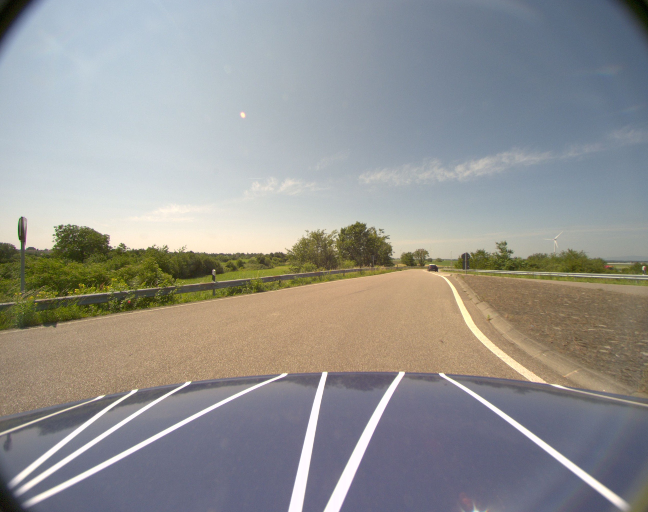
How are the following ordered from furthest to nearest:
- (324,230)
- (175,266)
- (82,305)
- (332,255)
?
(175,266) → (332,255) → (324,230) → (82,305)

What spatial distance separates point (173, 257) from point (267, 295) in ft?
224

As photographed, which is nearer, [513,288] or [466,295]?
[466,295]

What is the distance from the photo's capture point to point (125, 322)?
6.21 m

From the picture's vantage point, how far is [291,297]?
958cm

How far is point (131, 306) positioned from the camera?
7.37 m

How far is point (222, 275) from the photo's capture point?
221ft

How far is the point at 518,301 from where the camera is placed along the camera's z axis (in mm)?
7358

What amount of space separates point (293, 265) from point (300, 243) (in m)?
2.92

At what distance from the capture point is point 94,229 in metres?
57.6

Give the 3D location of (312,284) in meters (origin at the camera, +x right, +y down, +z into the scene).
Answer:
(-0.82, 1.63, 14.61)

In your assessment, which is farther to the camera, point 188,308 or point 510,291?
point 510,291

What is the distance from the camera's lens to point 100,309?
703 cm

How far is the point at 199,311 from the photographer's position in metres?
7.22

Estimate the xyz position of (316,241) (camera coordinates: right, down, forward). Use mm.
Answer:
(-1005, -1963, 26059)

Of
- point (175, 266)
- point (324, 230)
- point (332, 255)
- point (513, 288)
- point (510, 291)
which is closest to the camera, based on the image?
point (510, 291)

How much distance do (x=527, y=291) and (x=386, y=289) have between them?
556cm

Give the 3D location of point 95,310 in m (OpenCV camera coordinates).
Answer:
(-6.69, 1.52, 6.62)

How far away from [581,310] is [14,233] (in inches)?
578

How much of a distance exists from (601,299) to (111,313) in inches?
596

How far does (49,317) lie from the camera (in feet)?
19.2

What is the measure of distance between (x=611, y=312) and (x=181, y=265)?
69.7 meters

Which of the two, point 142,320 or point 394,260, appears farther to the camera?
point 394,260
